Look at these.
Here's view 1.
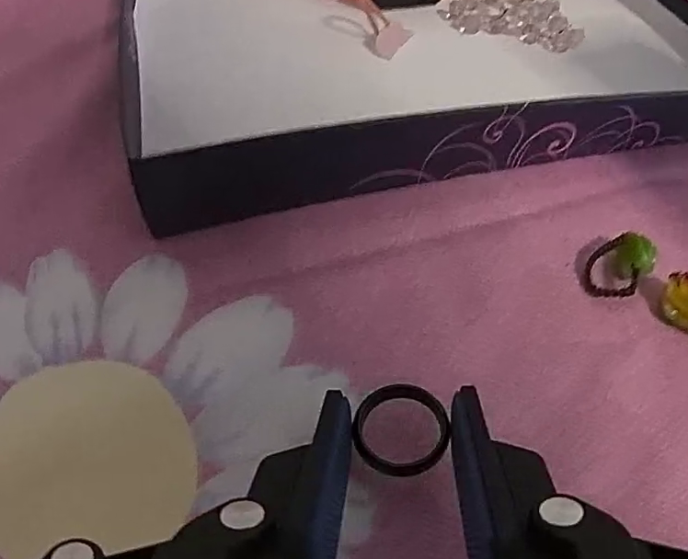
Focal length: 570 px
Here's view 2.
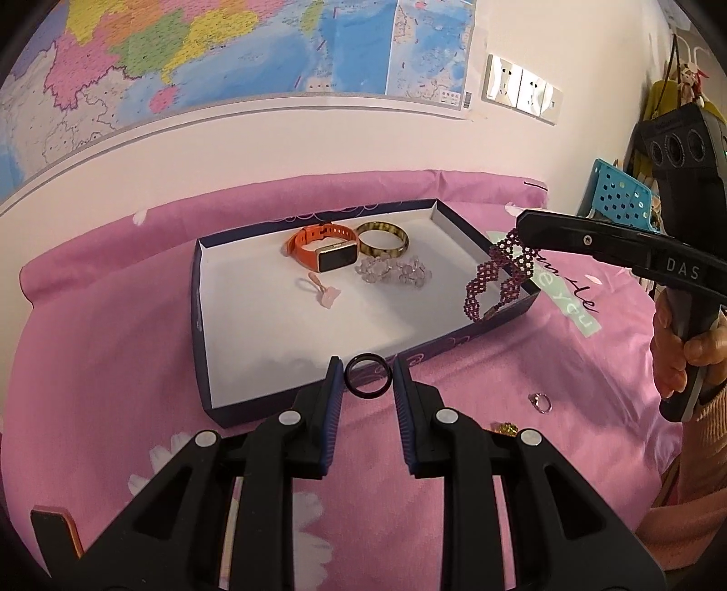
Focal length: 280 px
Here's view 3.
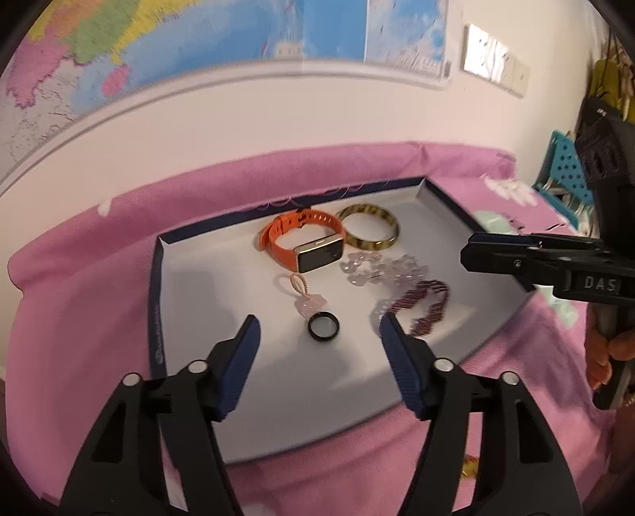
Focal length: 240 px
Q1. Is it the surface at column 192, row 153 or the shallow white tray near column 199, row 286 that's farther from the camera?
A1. the surface at column 192, row 153

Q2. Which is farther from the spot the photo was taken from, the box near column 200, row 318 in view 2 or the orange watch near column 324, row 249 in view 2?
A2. the orange watch

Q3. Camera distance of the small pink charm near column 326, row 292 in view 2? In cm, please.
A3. roughly 23.8 cm

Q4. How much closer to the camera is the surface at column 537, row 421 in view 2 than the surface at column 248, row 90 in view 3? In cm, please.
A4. 3.3 cm

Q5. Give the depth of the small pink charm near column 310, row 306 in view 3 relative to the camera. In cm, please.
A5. roughly 17.3 cm

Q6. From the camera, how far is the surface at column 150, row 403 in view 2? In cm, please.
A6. roughly 14.8 cm

